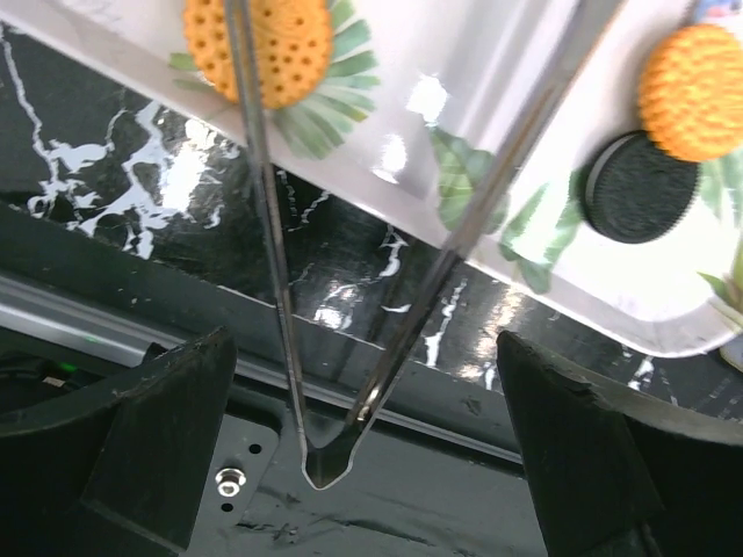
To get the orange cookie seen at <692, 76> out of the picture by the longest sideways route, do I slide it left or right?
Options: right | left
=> left
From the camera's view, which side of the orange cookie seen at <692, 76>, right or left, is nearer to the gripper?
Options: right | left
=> left
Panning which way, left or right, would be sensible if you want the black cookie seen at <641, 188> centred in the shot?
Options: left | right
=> right
